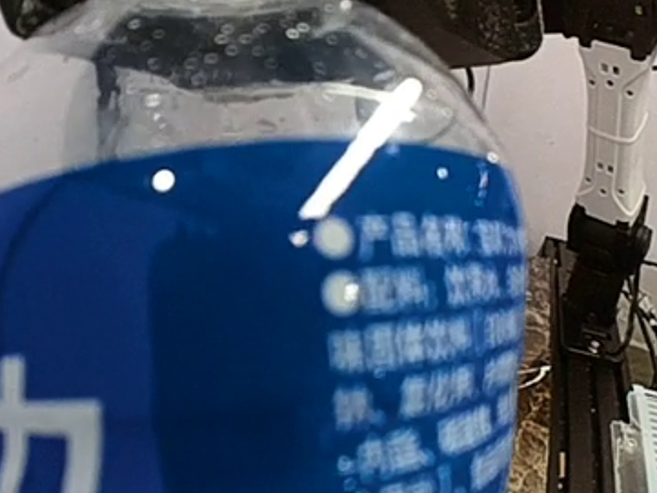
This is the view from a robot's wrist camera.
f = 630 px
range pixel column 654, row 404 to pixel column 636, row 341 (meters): 0.12
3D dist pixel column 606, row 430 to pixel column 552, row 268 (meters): 0.32
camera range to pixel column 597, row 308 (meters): 0.64
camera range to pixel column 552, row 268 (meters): 0.79
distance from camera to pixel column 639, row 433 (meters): 0.49
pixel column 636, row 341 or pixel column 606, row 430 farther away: pixel column 636, row 341
